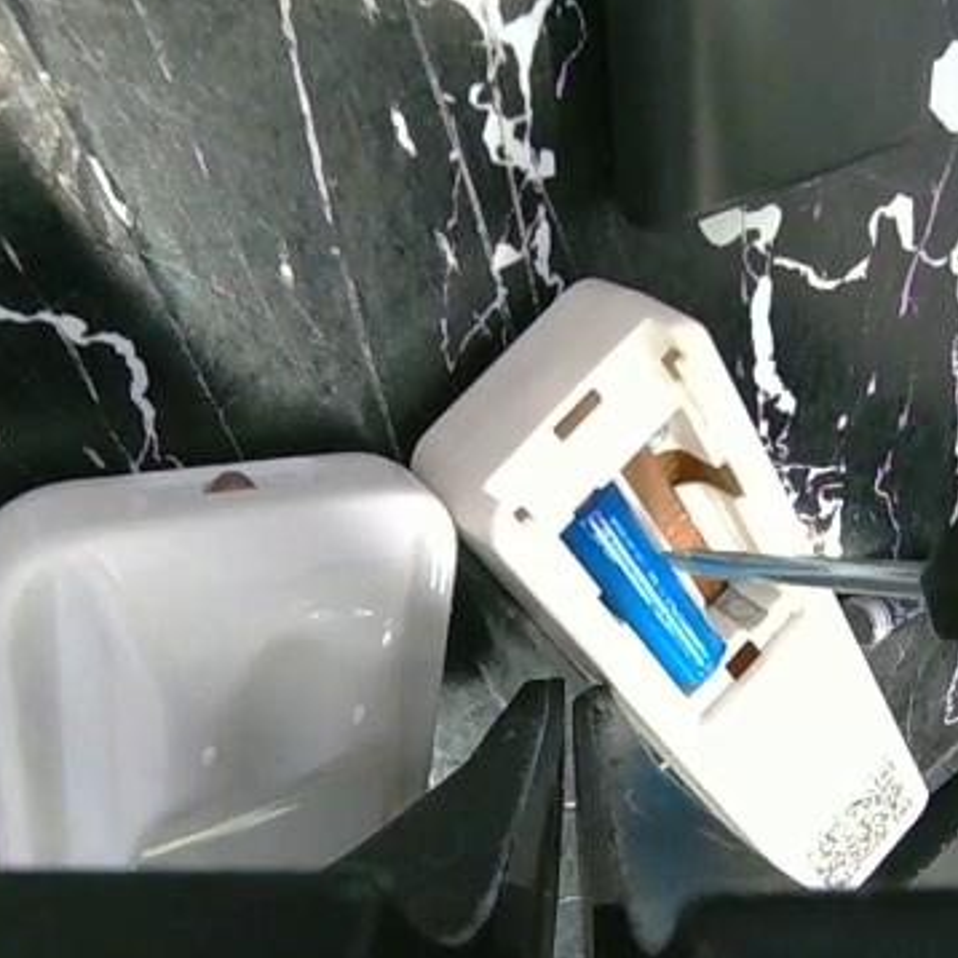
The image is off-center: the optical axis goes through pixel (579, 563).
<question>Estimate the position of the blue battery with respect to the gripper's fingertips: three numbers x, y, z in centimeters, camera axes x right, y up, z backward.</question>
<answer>0.6, 2.2, 1.9</answer>
